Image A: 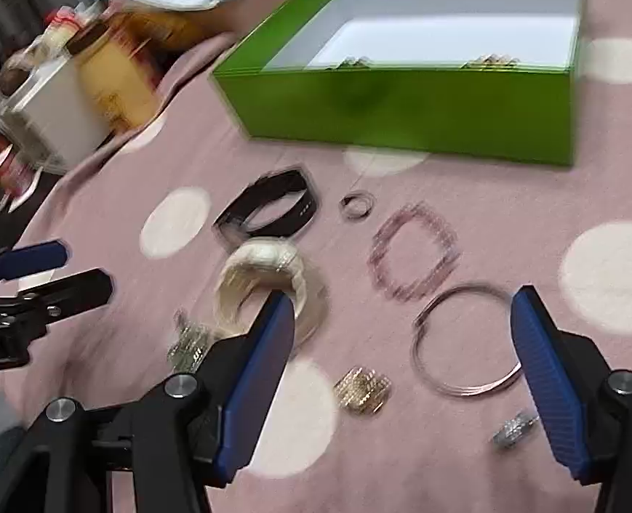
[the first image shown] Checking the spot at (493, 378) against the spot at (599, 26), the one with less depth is the spot at (493, 378).
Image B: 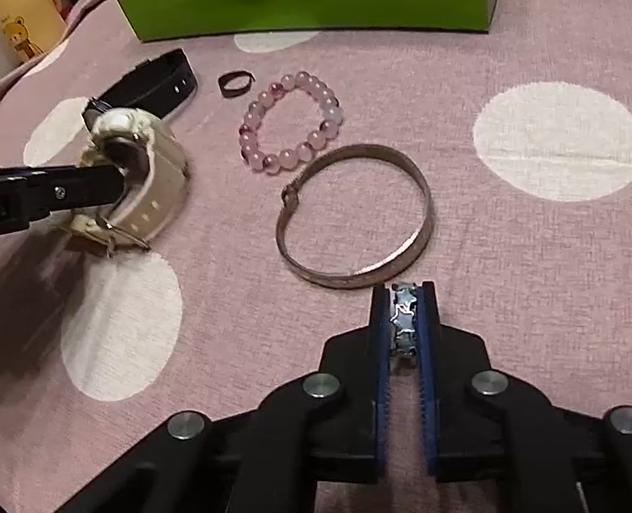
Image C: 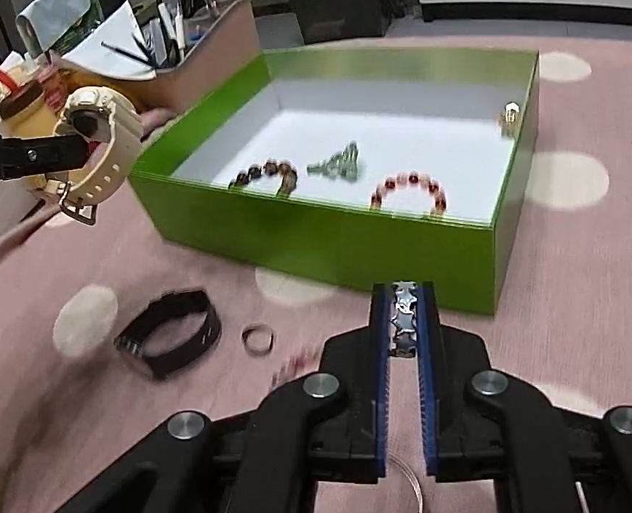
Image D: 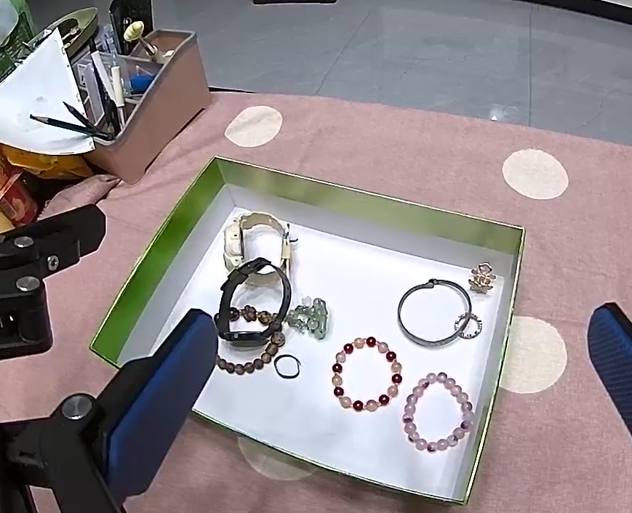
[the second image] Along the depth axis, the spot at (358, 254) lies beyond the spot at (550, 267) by 2.6 centimeters.
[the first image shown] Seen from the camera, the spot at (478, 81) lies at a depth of 21.9 centimeters.
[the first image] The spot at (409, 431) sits 19.8 centimeters from the camera.
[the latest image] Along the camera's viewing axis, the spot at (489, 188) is 42.2 centimeters out.
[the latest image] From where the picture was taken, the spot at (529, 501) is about 26.7 centimeters away.
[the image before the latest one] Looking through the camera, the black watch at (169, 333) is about 30.0 centimeters away.
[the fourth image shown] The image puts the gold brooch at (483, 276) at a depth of 35.0 centimeters.
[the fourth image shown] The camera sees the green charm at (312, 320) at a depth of 35.9 centimeters.
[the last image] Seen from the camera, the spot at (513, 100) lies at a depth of 112.0 centimeters.
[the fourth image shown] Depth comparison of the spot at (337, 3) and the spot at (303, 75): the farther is the spot at (337, 3).
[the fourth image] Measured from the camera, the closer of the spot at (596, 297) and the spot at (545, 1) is the spot at (596, 297).
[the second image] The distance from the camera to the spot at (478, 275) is 13.8 centimeters.
